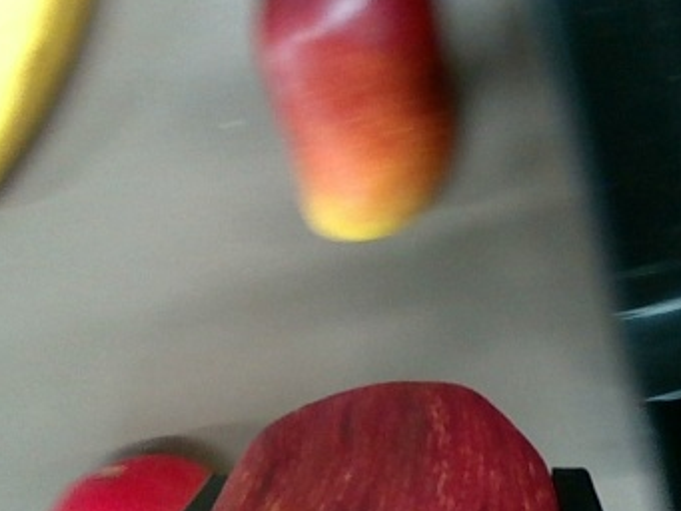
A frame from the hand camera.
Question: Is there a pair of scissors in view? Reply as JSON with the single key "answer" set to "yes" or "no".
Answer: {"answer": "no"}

Question: Tell me the distance from the camera to the apple at [378, 496]. Report lengths in inches. Answer in JSON.
Answer: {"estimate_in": 4.7}

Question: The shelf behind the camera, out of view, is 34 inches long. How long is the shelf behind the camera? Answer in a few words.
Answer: 34 inches

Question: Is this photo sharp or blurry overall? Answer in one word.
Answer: Blurry

Question: Please report the distance between the lens and the surface at [154, 326]. Report lengths in inches. Answer in JSON.
Answer: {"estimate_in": 13.9}

Question: Checking: how far is the surface at [154, 326] from the apple at [378, 496] in inches? Answer in JSON.
Answer: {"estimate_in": 9.7}

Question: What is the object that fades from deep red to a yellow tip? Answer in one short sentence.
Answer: It looks like a mango.

